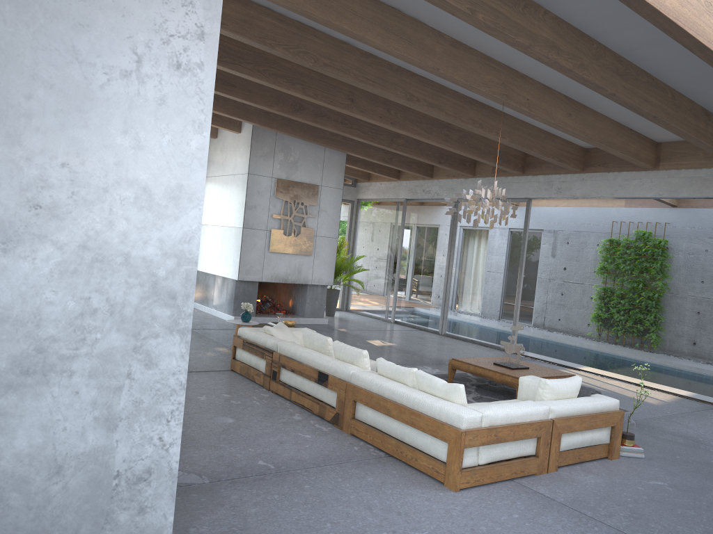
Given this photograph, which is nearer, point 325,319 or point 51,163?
point 51,163

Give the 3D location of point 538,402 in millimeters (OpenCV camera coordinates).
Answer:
(1447, 1076, 4906)

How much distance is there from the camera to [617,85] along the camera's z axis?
6157 mm

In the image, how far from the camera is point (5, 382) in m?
1.77

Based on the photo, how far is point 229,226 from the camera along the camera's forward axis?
11.5 meters

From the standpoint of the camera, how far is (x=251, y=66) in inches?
301

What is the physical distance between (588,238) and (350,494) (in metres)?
12.1

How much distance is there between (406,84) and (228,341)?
14.6 feet

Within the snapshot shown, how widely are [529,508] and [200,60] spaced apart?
3444mm

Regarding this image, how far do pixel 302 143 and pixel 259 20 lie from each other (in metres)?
5.13

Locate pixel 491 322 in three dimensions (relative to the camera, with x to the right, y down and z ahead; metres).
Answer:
(2.48, 1.03, 11.35)

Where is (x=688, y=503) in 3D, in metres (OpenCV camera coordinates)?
(2.39, 1.70, 4.44)

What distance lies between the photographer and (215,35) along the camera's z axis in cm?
204

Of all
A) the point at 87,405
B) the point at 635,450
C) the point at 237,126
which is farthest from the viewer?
the point at 237,126

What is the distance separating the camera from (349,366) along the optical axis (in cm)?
544

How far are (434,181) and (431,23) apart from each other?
6.55 meters

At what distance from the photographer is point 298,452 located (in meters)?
4.64

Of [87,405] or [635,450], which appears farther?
[635,450]

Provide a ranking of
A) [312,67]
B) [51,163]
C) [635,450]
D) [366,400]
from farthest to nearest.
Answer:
[312,67] > [635,450] > [366,400] > [51,163]

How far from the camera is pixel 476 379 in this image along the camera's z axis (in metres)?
8.09

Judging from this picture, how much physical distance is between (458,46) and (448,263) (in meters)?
6.35

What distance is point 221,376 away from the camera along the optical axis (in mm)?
6847

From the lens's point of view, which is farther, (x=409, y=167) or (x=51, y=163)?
(x=409, y=167)
